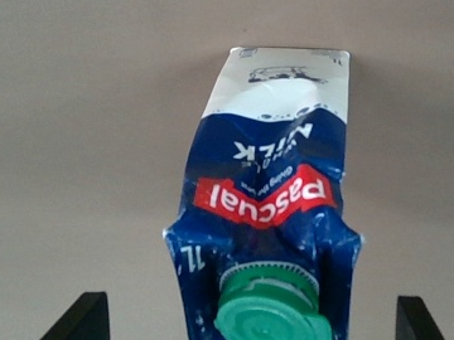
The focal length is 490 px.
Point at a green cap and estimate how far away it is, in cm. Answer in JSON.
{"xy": [267, 317], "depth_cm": 13.9}
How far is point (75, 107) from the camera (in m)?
0.332
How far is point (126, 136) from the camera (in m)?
0.340
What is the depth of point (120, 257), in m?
0.391
